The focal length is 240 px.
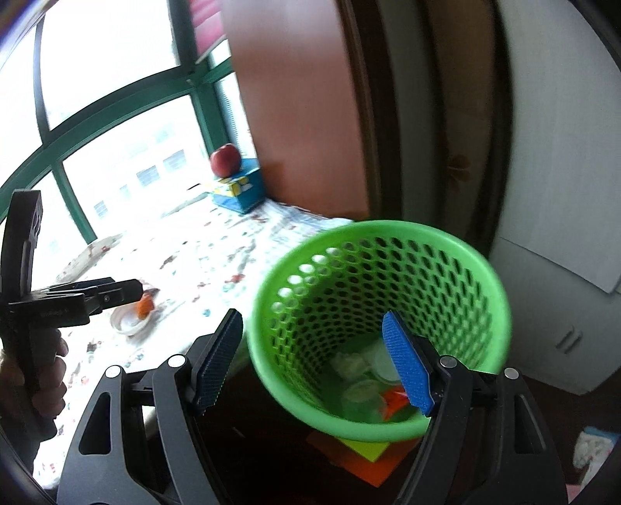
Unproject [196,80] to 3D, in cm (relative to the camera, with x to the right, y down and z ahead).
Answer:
(-44.1, -64.2, 65.3)

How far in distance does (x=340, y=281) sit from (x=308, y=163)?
0.700 ft

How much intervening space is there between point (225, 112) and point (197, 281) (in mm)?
729

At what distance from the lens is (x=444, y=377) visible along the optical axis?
2.54 inches

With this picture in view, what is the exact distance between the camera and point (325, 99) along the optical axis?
0.978 feet

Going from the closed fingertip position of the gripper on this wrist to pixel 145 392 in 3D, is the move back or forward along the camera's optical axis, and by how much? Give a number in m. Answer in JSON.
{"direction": "back", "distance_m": 0.073}

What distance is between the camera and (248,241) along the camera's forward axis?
45.7 cm

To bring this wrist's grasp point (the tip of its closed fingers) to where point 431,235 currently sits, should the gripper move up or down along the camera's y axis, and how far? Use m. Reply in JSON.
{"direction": "up", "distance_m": 0.057}

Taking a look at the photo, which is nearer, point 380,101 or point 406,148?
point 380,101

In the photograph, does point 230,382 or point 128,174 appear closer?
point 230,382

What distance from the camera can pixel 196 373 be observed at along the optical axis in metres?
0.067

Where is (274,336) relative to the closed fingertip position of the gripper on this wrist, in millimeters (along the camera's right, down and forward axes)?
(-41, 54, 110)

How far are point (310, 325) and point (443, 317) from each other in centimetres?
19.9

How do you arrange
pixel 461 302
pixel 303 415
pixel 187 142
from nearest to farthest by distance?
pixel 303 415, pixel 461 302, pixel 187 142

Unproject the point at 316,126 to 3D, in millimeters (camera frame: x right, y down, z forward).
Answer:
(5, -196, 343)

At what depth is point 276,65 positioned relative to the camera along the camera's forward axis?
1.020 ft

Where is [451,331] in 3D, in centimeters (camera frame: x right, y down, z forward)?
(19.6, 11.3, 28.3)

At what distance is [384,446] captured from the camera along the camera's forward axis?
0.891ft

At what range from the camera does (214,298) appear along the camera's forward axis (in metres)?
0.341

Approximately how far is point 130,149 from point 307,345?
34.82 inches

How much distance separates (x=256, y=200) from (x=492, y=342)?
0.550 meters

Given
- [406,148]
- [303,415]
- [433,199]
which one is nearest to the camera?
[303,415]

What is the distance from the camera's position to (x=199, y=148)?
2.728ft

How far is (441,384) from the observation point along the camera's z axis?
6.4 centimetres

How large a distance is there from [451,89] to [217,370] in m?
0.613

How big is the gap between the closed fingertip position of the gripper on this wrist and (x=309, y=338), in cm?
23.2

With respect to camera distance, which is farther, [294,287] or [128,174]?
[128,174]
